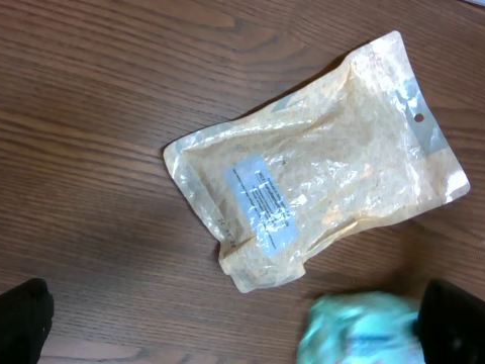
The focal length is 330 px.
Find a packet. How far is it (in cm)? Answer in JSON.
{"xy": [305, 173], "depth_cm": 26.2}
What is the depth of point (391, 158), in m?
0.276
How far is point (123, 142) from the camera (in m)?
0.258
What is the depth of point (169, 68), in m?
0.262
